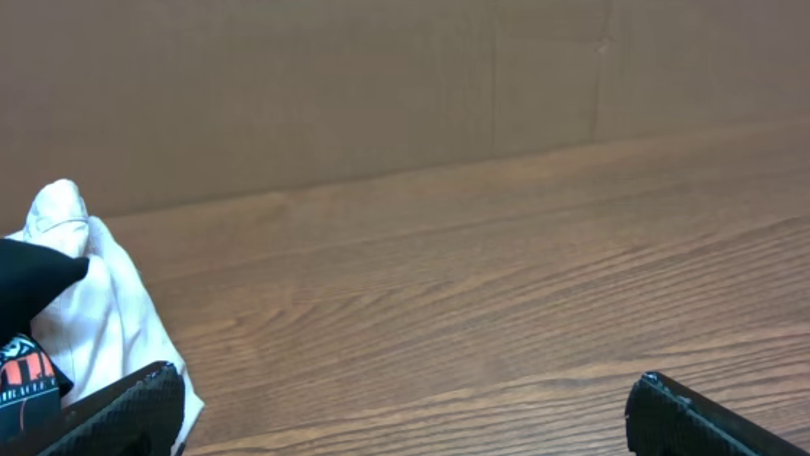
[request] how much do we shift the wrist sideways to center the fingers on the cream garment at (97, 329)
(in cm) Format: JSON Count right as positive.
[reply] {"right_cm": -20.0}
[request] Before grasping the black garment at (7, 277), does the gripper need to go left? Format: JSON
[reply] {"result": true}
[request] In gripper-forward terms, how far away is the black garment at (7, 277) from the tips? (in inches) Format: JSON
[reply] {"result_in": 5.1}
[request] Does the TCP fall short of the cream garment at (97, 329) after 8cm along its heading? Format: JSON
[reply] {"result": true}
